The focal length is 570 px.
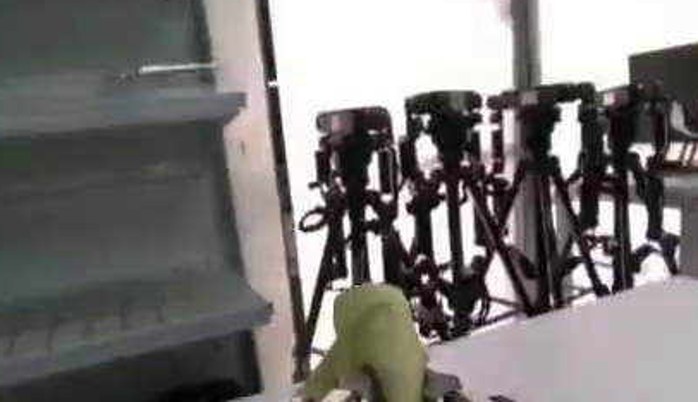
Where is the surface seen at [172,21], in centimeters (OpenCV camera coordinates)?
(-38.7, -39.2, 128.7)

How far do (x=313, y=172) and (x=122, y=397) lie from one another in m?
0.692

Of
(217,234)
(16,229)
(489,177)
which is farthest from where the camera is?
(489,177)

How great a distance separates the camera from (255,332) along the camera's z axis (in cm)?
132.8

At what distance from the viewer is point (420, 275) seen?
1234 millimetres

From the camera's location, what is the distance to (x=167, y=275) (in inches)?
47.96

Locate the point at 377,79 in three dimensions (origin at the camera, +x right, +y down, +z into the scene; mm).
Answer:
(83, -350, 1683)

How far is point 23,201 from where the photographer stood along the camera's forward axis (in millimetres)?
1141

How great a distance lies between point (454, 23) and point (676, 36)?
3.277ft

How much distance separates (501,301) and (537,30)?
93.0 centimetres

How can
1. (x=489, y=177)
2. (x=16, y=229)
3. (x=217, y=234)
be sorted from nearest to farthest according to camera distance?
1. (x=16, y=229)
2. (x=217, y=234)
3. (x=489, y=177)

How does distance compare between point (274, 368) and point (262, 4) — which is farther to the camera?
point (274, 368)

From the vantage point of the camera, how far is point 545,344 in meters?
0.555

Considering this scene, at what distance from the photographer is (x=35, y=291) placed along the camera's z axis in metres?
1.154

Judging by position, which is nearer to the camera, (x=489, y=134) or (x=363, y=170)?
(x=363, y=170)

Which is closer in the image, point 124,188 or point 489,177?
point 124,188

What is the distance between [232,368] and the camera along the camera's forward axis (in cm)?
128.8

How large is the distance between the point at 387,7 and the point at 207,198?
805mm

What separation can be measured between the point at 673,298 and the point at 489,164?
3.231 feet

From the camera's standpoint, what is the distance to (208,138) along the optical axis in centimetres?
128.4

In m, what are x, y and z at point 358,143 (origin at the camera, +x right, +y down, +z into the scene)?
(0.020, -0.114, 1.160)

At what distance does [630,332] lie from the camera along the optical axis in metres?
0.565

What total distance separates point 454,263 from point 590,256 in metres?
0.395
